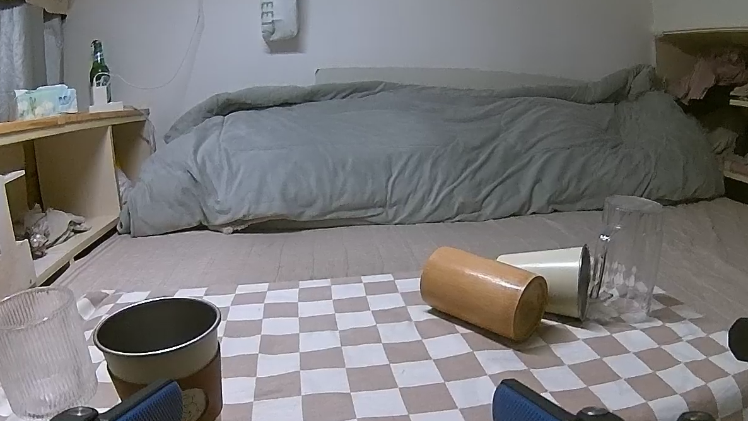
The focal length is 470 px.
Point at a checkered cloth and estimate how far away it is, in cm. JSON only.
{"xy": [357, 400], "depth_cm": 37.5}
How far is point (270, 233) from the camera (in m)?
1.138
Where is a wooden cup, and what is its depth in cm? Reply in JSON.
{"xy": [490, 295], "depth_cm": 44.1}
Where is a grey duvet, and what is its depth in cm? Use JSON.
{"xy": [354, 152], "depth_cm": 117.8}
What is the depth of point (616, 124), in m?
1.396
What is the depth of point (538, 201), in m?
1.204
